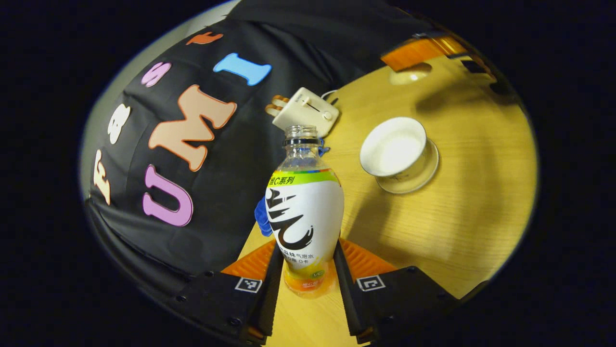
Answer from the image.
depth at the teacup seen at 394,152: 15 cm
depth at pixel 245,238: 64 cm
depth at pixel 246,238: 64 cm
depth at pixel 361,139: 30 cm
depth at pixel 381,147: 17 cm
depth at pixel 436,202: 12 cm
